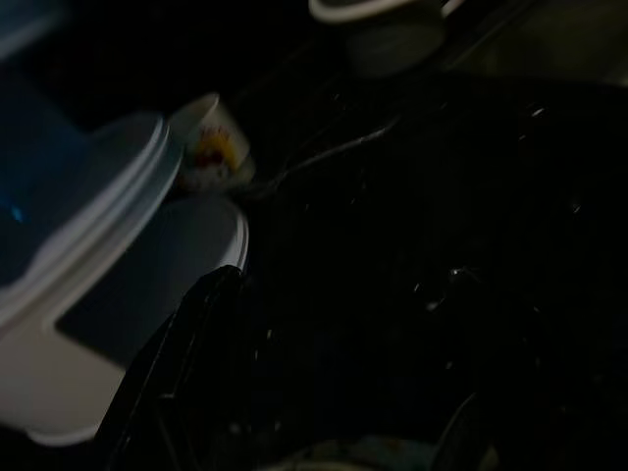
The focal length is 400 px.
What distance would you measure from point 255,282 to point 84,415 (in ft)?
0.458

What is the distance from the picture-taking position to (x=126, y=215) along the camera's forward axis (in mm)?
234

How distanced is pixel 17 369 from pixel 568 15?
0.625 meters

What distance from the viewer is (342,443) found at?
0.193m

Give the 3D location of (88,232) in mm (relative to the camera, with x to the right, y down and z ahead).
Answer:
(-124, 0, 220)

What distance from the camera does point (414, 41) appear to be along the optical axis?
0.413m

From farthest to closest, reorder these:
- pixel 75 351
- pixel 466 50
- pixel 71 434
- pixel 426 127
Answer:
1. pixel 466 50
2. pixel 426 127
3. pixel 71 434
4. pixel 75 351

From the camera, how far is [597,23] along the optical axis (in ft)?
1.635

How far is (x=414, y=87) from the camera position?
396 millimetres

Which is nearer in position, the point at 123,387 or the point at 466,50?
the point at 123,387

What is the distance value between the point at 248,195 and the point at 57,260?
0.694 feet

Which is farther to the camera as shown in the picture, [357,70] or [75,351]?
[357,70]

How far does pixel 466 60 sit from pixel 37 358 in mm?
460

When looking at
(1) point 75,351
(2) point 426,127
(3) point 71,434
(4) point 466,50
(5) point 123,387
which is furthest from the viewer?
(4) point 466,50

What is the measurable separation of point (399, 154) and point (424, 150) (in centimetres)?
2.1

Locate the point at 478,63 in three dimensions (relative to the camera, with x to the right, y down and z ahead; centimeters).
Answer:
(17.9, -18.4, 43.9)

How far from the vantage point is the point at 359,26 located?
0.404 m

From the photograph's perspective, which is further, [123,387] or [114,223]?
[114,223]

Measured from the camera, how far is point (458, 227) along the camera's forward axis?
251 mm

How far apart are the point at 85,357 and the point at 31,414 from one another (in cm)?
6.7

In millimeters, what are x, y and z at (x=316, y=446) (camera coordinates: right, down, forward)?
(1, 108, 199)

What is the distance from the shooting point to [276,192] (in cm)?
38.4

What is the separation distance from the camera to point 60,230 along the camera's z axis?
233 millimetres
